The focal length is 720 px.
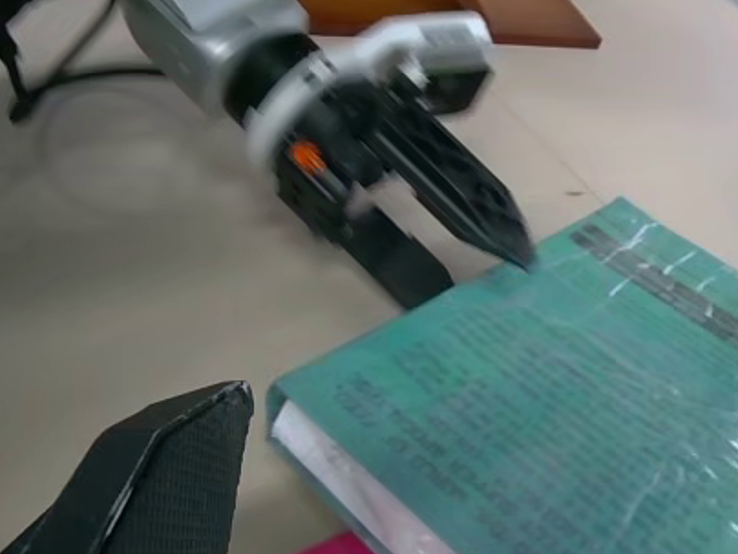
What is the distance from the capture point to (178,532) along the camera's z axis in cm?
7.6

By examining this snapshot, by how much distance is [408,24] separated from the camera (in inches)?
11.48

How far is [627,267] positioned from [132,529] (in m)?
0.291

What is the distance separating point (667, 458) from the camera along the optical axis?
241 mm

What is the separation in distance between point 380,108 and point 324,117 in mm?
23

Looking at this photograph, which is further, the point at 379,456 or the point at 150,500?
the point at 379,456

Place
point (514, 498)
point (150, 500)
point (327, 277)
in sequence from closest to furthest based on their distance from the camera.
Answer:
point (150, 500), point (514, 498), point (327, 277)

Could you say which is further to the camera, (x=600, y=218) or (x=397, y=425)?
(x=600, y=218)

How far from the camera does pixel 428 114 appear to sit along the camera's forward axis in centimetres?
28.9

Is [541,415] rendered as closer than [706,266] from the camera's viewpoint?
Yes

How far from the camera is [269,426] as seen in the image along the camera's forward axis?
9.77 inches

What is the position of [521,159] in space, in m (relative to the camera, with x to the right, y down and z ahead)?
(0.088, -0.066, 0.413)

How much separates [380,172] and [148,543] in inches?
9.17

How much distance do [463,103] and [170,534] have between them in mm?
283

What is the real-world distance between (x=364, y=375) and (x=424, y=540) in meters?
0.060

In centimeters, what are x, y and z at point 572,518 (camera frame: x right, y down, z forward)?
(6.4, 7.6, 21.8)

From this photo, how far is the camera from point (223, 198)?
343 mm

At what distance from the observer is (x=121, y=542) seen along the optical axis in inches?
2.54

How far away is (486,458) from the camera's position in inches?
9.05

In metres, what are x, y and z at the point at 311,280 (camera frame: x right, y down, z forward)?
(-0.025, 0.002, 0.321)

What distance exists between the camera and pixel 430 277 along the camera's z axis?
310mm

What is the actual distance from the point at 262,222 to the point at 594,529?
0.655 feet

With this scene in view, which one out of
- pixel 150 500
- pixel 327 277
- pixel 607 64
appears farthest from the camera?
pixel 607 64
